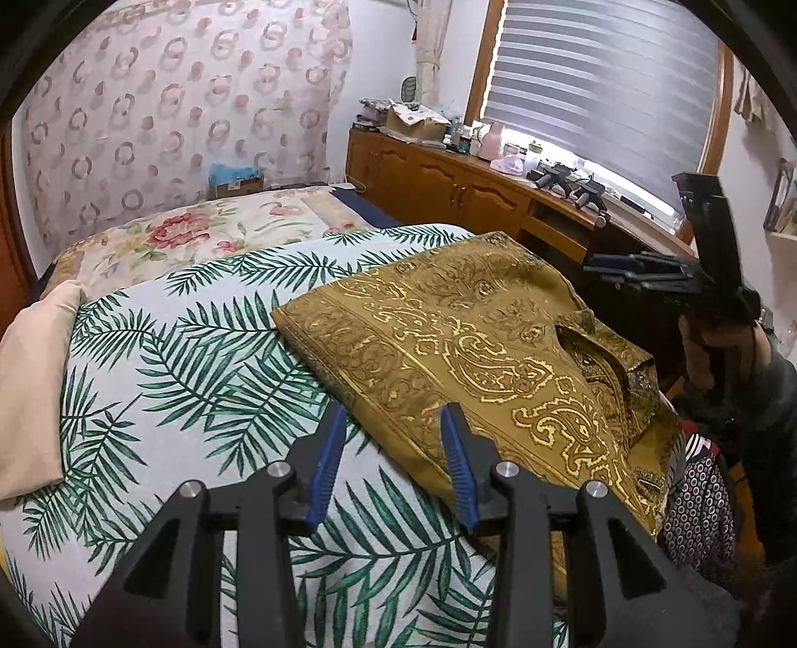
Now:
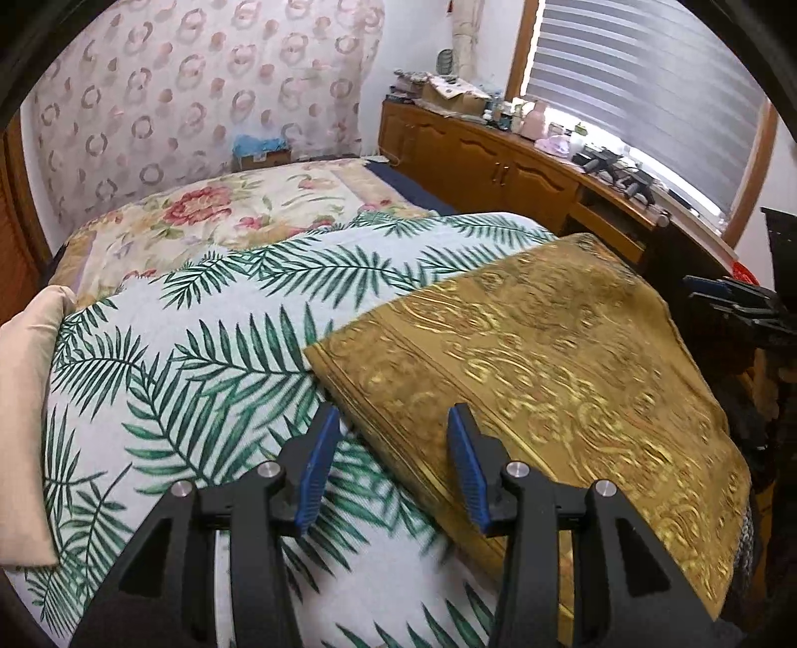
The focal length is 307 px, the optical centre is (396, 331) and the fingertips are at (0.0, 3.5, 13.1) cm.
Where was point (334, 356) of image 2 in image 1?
[290, 314]
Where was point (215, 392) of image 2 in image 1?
[208, 344]
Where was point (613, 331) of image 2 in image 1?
[508, 298]
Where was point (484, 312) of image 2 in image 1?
[397, 286]
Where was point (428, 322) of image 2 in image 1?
[354, 292]
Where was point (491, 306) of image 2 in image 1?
[403, 283]
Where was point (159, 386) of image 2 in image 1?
[166, 343]
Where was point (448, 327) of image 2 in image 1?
[367, 295]
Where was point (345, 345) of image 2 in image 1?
[298, 307]
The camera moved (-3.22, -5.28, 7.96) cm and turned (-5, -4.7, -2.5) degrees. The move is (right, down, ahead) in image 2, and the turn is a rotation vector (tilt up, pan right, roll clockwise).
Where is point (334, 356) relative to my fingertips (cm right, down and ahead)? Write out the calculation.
Match in image 1: (290, 314)
Lens distortion: small
Without the rotation = (290, 314) rotated by (5, 4.7, 2.5) degrees = (318, 284)
Parallax in y = 284 - 356 = -72 px
Pixels from centre = 284 - 331 = -47 px
Depth = (focal length × move down - pixels from centre × move ahead) / parallax = (307 × (-5.28) - (-47) × 7.96) / (-72) = (-1620.96 - (-374.12)) / (-72) = -1246.84 / (-72) = 17.3 cm
Right of the camera = (x - centre x) × depth / focal length = (334 - 396) × 17.3 / 307 = -3.5 cm
Down from the camera = (y - centre y) × depth / focal length = (356 - 331) × 17.3 / 307 = 1.4 cm
Offset = (right, down, depth) - fingertips = (-3.5, 1.4, 17.3) - (0.0, 3.5, 13.1) = (-3.5, -2.1, 4.2) cm
Is that point where the fingertips would close? no
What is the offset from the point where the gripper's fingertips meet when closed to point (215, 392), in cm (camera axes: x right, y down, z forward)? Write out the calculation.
Match in image 1: (208, 344)
Lens distortion: too large to triangulate
Depth by eye ≈ 16.0 cm
Right of the camera ≈ -11.0 cm
Down from the camera ≈ 3.7 cm
Offset = (right, down, depth) - fingertips = (-11.0, 3.7, 16.0) - (0.0, 3.5, 13.1) = (-11.0, 0.2, 2.9) cm
Is that point where the fingertips would close? no
